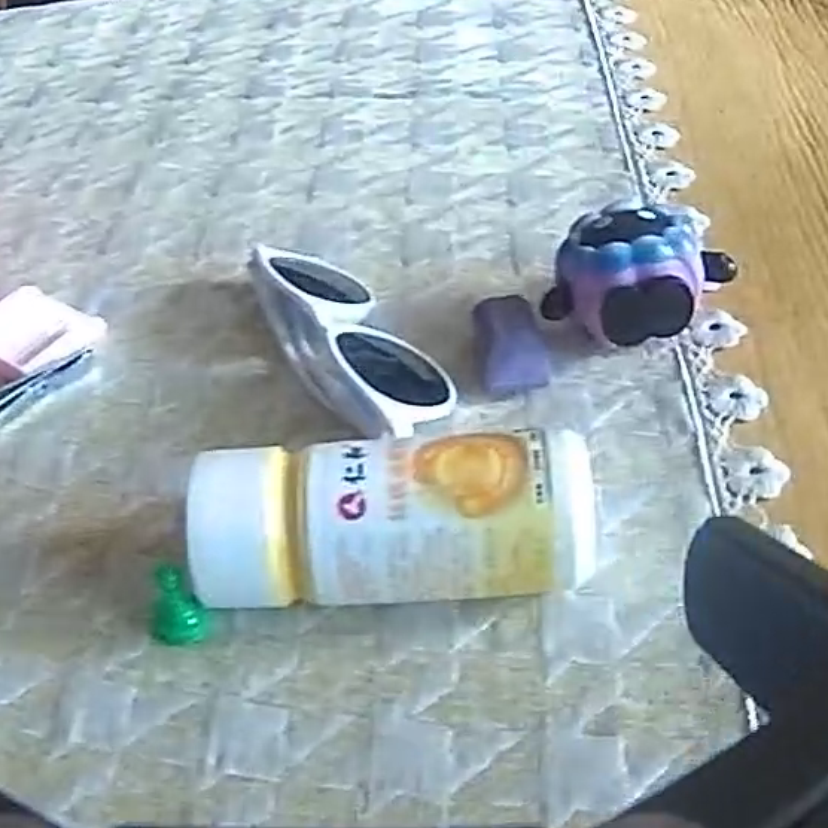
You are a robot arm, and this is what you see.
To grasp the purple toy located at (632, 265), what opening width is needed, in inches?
Best guess: 1.9 in.

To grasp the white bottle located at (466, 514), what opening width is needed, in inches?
Best guess: 1.6 in.

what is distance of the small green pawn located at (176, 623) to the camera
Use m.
Around 0.291 m.

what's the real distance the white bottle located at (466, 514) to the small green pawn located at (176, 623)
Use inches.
roughly 3.4 in

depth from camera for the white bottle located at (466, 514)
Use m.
I'd say 0.270 m.

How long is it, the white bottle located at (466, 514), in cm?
Approximately 10.4 cm.

